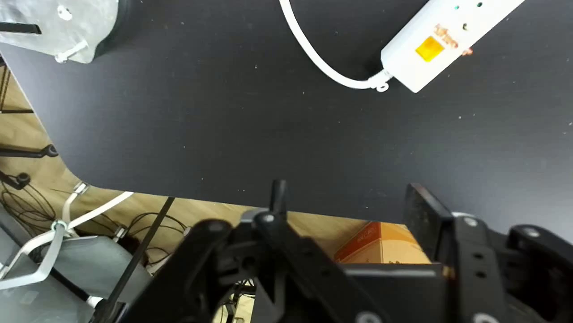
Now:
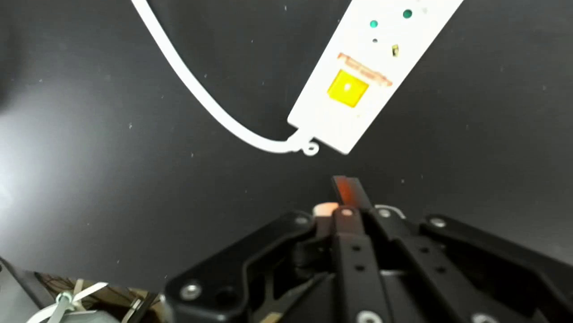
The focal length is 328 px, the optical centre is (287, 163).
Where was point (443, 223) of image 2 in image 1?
on the gripper
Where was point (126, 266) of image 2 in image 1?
[209, 182]
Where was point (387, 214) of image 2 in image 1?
on the gripper
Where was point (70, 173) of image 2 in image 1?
[181, 103]
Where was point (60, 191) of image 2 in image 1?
[165, 118]
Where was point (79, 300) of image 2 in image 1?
[73, 228]
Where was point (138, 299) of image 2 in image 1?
[123, 228]
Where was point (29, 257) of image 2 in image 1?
[110, 176]
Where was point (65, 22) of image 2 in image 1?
out of view
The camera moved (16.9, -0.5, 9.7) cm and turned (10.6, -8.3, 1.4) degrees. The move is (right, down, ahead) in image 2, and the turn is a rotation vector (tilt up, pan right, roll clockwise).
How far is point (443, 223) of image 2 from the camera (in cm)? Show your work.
In image 1: it moves with the camera, so can't triangulate
Depth ≈ 11.8 cm
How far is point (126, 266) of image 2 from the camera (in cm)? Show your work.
In image 1: (209, 182)
Lens distortion: small
Without the rotation = (209, 182) rotated by (-10.6, 8.3, -1.4) degrees = (258, 245)
Parallax in x = 258 - 126 = 132 px
Pixels from centre = 258 - 287 = -29 px
Depth = (focal length · move right - pixels from centre · move ahead) / parallax = (328 · 16.9 - (-29) · 9.7) / 132 = (5543.2 - (-281.3)) / 132 = 5824.5 / 132 = 44.1 cm
